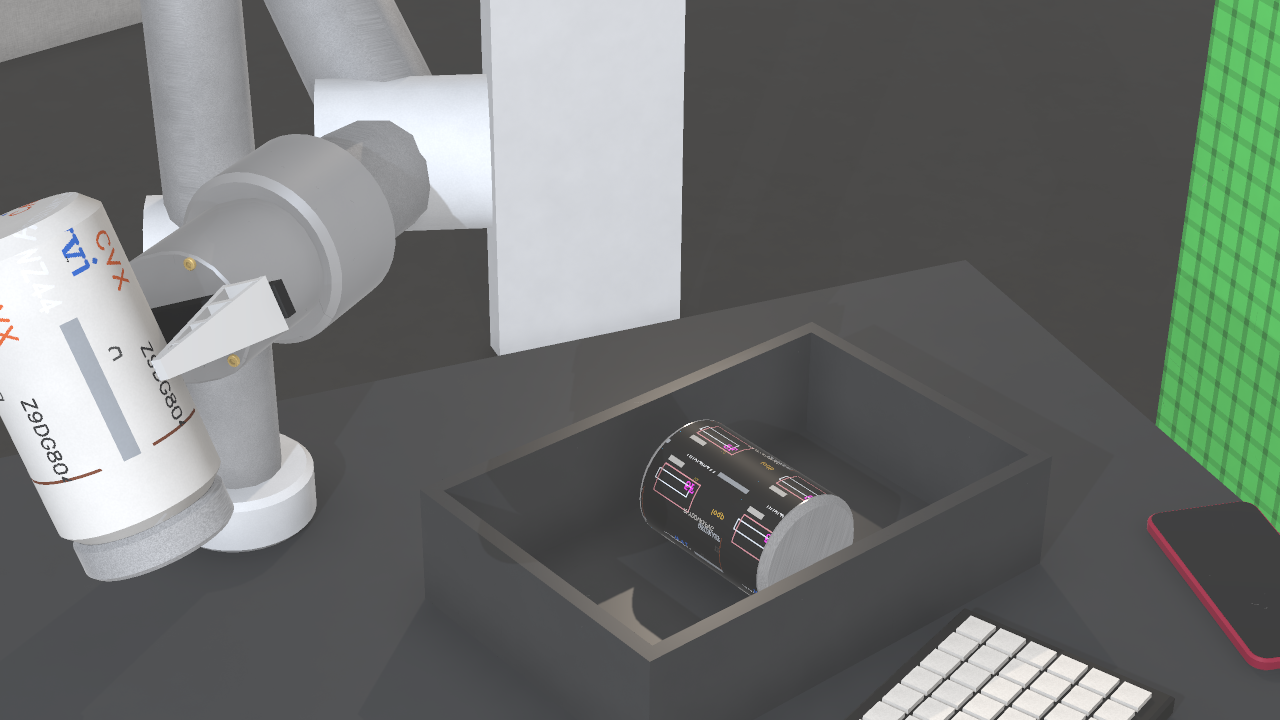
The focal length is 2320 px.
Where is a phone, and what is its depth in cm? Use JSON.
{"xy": [1229, 571], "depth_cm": 134.8}
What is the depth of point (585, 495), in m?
1.374
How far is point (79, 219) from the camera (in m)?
0.800
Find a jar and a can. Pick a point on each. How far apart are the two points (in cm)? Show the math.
Jar: at (99, 396), depth: about 80.4 cm
Can: at (740, 507), depth: about 129.6 cm
Offset across the image: about 25.3 cm
Depth offset = 129.6 - 80.4 = 49.2 cm
Straight-line distance = sqrt(offset across the image^2 + depth offset^2) = sqrt(25.3^2 + 49.2^2) = 55.3 cm
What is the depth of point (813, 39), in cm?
434.2
